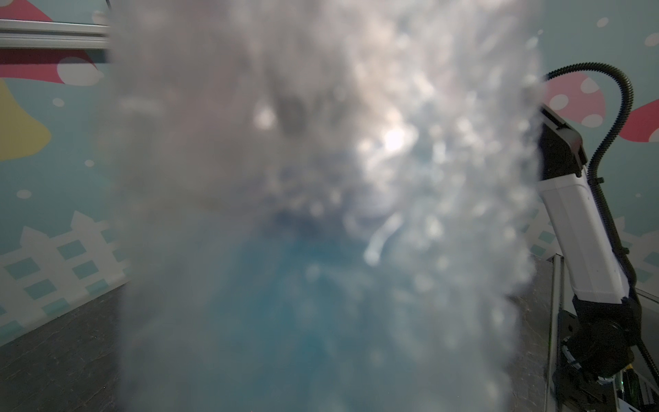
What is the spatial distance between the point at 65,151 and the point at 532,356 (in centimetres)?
88.8

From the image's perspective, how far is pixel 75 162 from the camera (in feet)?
1.305

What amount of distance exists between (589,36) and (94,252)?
1.106 m

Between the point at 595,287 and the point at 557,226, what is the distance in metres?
0.103

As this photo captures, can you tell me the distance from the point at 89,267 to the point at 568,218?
0.869 m

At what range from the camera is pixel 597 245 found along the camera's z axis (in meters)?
0.339

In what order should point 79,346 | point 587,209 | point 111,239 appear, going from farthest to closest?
point 111,239 → point 79,346 → point 587,209

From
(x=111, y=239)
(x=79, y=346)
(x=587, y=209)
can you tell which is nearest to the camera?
(x=587, y=209)

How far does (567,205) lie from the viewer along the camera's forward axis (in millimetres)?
349

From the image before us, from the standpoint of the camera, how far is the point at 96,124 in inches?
15.76

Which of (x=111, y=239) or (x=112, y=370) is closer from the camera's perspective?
(x=112, y=370)

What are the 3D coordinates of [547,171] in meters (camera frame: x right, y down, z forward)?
(0.331, -0.041, 0.353)

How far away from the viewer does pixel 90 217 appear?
1.433 ft

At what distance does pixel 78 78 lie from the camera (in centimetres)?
36.6

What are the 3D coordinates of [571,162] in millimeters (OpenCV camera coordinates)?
(341, -50, 327)

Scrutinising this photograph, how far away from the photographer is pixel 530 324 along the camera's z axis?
472 millimetres

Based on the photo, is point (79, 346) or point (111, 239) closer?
point (79, 346)

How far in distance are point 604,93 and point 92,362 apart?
108.0 cm

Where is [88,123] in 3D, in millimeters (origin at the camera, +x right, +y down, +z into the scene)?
(-419, -123, 393)

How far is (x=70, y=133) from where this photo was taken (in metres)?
0.381

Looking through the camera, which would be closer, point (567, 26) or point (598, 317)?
point (598, 317)

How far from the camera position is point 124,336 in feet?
1.318

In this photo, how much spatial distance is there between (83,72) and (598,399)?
0.956 meters
